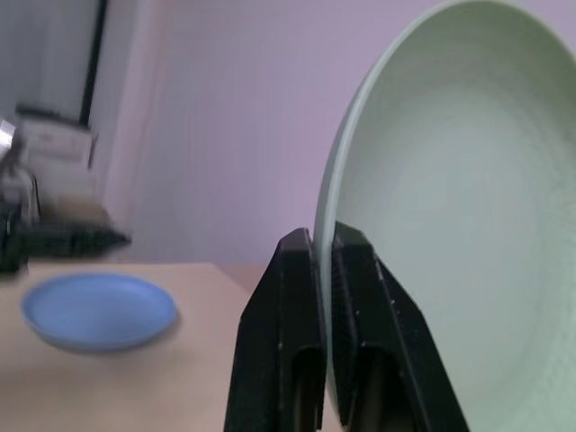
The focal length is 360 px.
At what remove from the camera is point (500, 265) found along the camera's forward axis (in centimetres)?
14.8

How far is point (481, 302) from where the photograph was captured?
142 millimetres

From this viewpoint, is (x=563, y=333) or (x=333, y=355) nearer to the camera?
(x=333, y=355)

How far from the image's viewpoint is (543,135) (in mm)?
156

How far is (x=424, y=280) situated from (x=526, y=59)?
3.88 inches

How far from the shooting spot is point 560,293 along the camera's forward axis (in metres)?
0.161

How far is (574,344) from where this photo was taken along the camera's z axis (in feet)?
0.509

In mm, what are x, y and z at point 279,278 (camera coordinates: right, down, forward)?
(-1, 12, 69)

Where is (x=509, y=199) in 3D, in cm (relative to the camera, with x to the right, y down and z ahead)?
(9.7, -0.7, 15.0)

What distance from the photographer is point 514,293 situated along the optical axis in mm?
152

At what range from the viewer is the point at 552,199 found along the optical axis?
0.159 meters

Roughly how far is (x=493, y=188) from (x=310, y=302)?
118 millimetres

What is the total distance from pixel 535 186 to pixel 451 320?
7.6cm

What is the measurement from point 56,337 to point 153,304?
0.152 m

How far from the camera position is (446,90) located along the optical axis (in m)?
0.129

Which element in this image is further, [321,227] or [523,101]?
[523,101]

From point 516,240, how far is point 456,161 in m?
0.050

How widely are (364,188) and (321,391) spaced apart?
0.066m

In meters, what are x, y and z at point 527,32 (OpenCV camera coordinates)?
(0.092, -0.068, 0.132)

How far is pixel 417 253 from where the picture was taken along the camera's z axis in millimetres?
124
